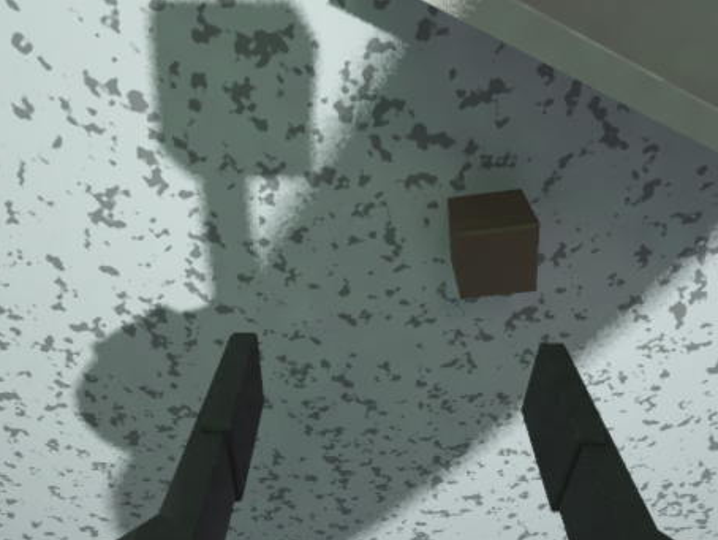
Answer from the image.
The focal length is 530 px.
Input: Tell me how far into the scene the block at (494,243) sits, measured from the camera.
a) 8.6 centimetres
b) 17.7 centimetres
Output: b
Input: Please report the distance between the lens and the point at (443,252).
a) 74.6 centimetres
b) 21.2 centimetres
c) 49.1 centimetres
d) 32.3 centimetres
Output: b
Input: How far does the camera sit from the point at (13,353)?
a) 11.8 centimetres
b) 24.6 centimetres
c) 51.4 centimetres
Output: b
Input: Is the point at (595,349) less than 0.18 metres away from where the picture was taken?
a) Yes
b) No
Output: b
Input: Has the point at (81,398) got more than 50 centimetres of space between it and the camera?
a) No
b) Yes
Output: a
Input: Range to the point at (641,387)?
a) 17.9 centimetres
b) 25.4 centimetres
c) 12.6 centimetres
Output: b
